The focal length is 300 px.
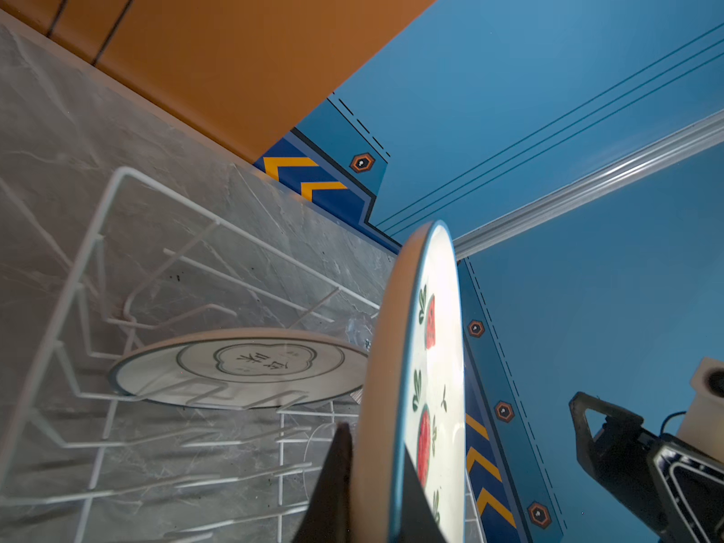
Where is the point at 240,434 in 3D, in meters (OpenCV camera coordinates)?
(-0.117, 0.147, 0.299)

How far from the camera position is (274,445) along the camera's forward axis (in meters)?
0.325

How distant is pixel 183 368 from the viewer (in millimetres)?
203

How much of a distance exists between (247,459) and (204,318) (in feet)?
0.440

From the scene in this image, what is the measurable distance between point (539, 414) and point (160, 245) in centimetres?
80.3

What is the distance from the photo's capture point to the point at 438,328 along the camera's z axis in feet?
0.539

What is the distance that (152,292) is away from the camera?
0.280m

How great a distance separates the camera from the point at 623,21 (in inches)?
16.08

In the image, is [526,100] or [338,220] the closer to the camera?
[526,100]

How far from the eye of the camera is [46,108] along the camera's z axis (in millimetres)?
262

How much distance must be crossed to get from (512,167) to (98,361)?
2.337 ft

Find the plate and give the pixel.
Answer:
(434, 376)

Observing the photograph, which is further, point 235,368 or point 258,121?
point 258,121

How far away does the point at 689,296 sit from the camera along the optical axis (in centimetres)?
59.9

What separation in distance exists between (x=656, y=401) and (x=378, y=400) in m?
0.809

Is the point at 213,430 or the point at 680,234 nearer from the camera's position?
the point at 213,430

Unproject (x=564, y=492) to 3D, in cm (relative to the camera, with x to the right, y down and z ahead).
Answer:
(43.3, 44.1, 64.8)

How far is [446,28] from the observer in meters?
0.372
